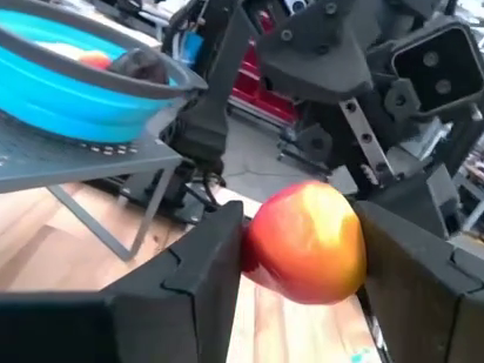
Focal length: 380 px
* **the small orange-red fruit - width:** 2.8cm
